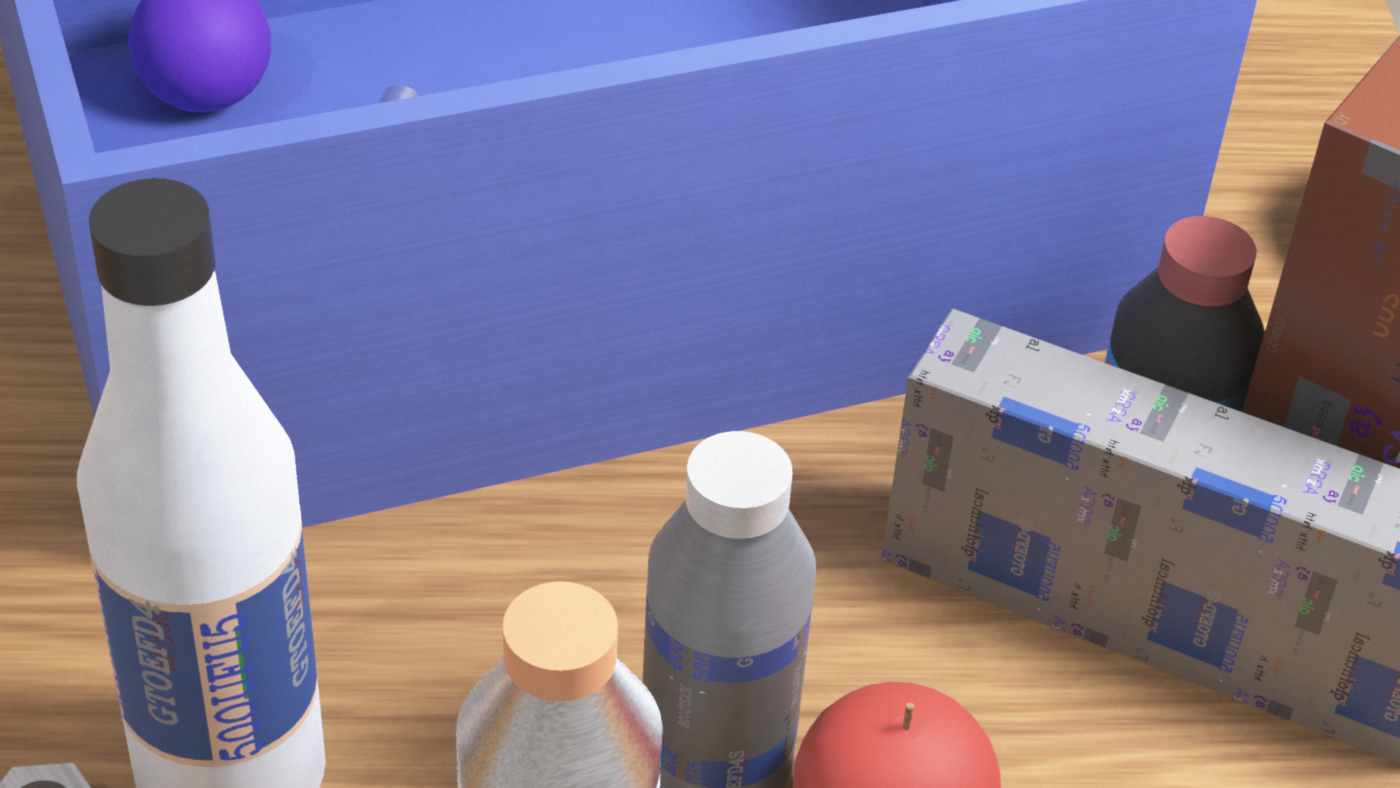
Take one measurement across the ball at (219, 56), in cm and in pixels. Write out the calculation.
True span ~ 5.4 cm
Edges: (131, 56), (269, 56)
Span in pixels = 269 - 131 = 138 px
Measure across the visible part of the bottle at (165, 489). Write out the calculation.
True span ~ 5.8 cm
Edges: (80, 499), (295, 476)
Span in pixels = sqrt((295 - 80)**2 + (499 - 476)**2) = 216 px
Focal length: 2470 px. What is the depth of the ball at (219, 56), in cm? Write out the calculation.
Depth = focal length * true span / span in pixels = 2470 * 5.4 / 138 = 96.7 cm
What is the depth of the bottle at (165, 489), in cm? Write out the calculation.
Depth = focal length * true span / span in pixels = 2470 * 5.8 / 216 = 66.3 cm
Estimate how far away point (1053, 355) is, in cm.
80.7
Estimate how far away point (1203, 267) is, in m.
0.800
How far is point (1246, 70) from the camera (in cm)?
107.2
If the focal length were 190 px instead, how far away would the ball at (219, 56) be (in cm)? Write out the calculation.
Depth = focal length * true span / span in pixels = 190 * 5.4 / 138 = 7.4 cm
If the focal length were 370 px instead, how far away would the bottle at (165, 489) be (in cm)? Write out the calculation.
Depth = focal length * true span / span in pixels = 370 * 5.8 / 216 = 9.9 cm
